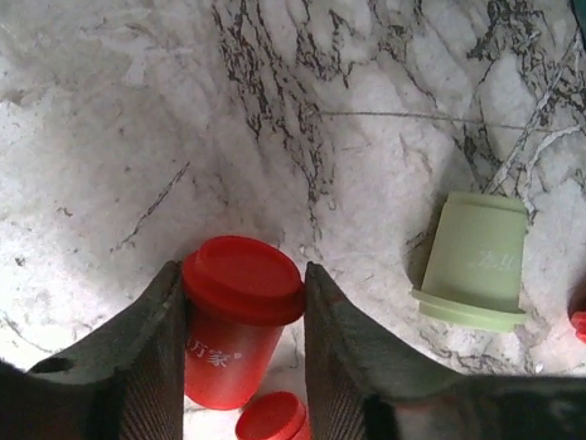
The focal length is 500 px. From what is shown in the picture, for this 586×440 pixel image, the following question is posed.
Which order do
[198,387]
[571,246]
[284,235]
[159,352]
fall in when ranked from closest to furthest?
[159,352] < [198,387] < [284,235] < [571,246]

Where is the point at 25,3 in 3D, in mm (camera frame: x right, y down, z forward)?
(-67, -55, 118)

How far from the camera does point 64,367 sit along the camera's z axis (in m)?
0.070

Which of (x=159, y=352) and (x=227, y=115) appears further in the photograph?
(x=227, y=115)

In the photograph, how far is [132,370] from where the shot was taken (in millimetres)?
71

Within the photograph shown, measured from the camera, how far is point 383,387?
0.208ft

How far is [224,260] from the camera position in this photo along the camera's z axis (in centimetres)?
13.5

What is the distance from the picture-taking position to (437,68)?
6.50 inches

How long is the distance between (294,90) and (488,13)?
0.072m

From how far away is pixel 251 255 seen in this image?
14.0 centimetres

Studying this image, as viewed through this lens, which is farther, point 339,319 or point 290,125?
point 290,125

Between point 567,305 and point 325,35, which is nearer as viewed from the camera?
point 325,35

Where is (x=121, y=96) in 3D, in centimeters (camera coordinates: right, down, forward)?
(-4.7, -3.4, 13.2)

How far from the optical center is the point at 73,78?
0.414 feet

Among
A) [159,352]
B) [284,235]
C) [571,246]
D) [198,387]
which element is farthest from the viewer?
[571,246]

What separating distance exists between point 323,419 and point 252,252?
0.053 meters

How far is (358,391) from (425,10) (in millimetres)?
130

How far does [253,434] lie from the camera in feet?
0.513

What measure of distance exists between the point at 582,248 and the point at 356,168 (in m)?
0.114

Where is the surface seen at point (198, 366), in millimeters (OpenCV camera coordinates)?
(-26, 40, 134)

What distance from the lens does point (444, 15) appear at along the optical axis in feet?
0.527

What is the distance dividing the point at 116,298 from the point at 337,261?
0.073 m

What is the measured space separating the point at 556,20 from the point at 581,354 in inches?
5.73
